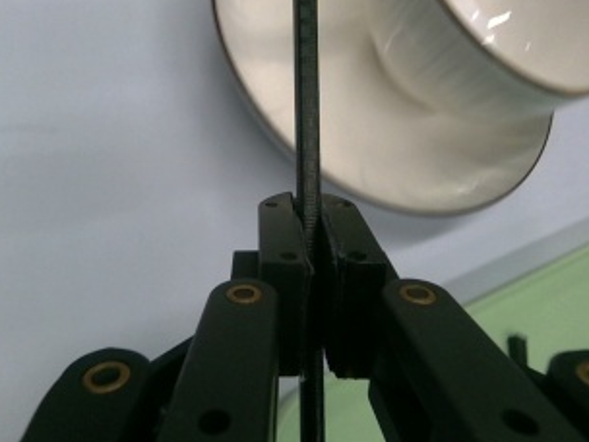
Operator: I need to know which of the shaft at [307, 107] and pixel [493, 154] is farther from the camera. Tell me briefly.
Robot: Farther: pixel [493, 154]
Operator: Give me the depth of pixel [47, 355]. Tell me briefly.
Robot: 14.0 cm from the camera.
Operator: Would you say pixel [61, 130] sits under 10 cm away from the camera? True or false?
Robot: false
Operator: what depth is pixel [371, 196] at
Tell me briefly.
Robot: Maybe 18.3 cm.
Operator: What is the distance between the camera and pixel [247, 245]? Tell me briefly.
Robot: Its depth is about 17.9 cm.
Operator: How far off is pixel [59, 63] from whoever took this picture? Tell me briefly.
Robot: It's 16.9 cm away.
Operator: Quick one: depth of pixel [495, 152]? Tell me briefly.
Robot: Approximately 21.5 cm.
